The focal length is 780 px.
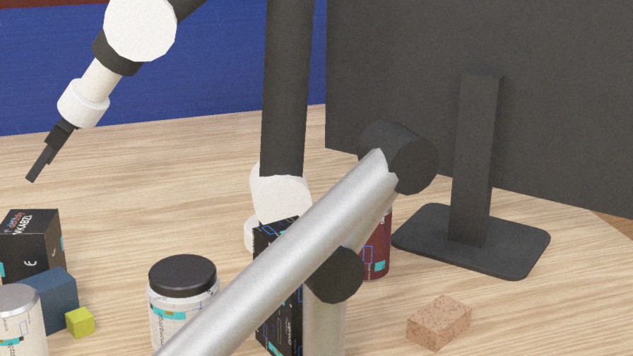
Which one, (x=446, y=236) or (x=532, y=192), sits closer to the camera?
(x=532, y=192)

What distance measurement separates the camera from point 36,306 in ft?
2.834

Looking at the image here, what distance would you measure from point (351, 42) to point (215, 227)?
370 mm

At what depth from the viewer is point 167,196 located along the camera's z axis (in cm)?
137.7

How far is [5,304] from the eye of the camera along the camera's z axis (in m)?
0.852

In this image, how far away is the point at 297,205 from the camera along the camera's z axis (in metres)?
1.152

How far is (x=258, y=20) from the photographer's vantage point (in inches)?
67.16

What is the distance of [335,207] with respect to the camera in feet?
2.415

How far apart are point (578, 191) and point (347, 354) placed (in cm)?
41.5

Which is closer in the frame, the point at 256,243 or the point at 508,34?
the point at 256,243

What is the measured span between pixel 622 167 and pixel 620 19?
0.203 metres

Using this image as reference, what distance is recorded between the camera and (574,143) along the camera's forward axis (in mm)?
1090

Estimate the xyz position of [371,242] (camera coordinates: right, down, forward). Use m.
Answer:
(0.078, 0.091, 1.096)

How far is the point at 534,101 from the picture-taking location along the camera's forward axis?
1099 millimetres

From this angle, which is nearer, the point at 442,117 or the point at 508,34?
the point at 508,34

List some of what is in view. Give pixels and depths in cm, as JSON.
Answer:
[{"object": "block", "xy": [80, 323], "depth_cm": 99.1}, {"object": "jar", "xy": [178, 293], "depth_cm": 91.0}, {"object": "monitor", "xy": [491, 111], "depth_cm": 110.9}, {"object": "box", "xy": [30, 244], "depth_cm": 101.6}]

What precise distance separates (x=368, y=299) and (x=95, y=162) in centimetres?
68.8

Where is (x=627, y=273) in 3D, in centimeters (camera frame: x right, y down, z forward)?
(46.0, 14.2, 115.4)
